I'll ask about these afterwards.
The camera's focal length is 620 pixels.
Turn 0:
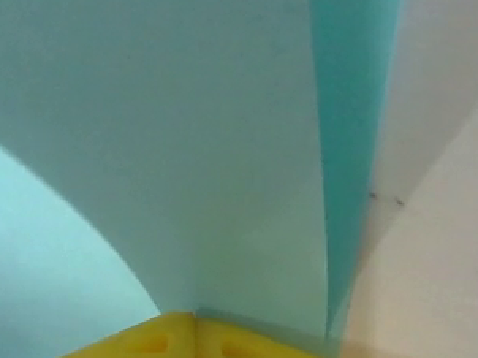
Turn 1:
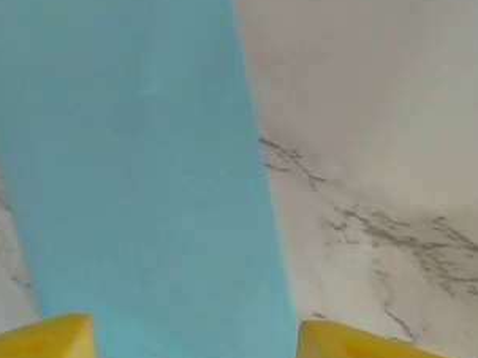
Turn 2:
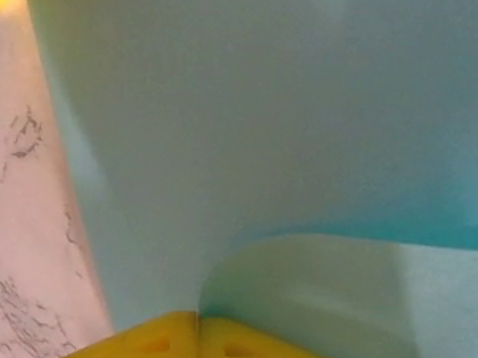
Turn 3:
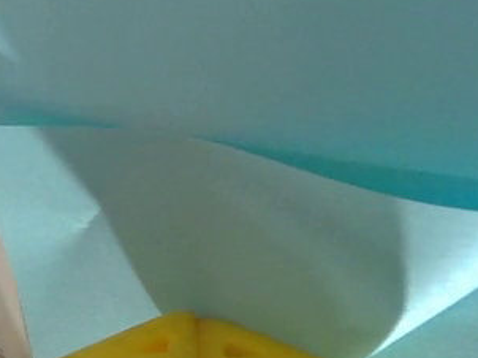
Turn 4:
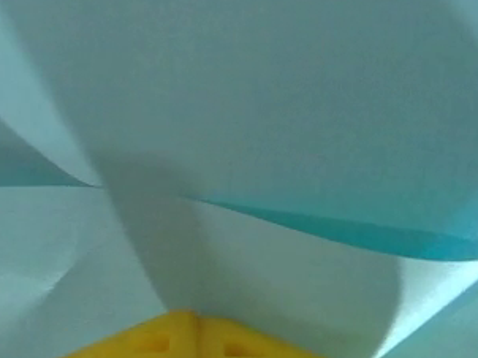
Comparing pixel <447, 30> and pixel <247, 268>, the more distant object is pixel <247, 268>.
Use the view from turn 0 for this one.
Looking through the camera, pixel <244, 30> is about 8 centimeters away.
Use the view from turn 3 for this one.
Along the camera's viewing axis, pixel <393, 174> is 7 centimeters out.
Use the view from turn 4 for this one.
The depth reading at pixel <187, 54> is 8 centimeters.
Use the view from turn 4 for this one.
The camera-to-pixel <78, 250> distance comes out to 11 centimeters.
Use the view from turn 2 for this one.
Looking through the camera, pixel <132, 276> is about 11 centimeters away.
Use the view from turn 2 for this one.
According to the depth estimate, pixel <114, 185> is 10 centimeters from the camera.
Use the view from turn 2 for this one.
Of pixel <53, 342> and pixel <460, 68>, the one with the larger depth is pixel <53, 342>.
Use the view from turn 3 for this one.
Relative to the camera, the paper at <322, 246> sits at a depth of 8 centimeters.
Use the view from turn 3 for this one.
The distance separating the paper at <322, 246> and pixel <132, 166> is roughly 3 centimeters.
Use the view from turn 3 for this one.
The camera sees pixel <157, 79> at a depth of 8 centimeters.
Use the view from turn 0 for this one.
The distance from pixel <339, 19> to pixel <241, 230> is 3 centimeters.
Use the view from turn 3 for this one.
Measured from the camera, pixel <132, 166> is 9 centimeters away.
